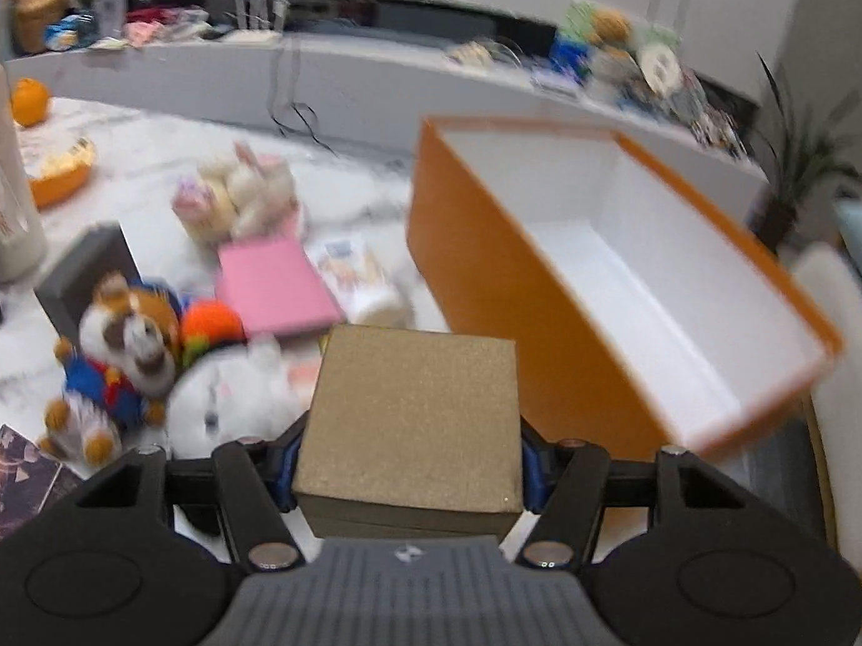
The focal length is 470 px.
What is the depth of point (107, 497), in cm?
6.9
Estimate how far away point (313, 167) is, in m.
0.505
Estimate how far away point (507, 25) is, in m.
1.369
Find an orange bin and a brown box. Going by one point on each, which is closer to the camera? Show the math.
Orange bin: pixel (626, 289), depth ≈ 41.1 cm
Brown box: pixel (411, 419), depth ≈ 10.8 cm
Comparison: 10.8 < 41.1
Answer: brown box
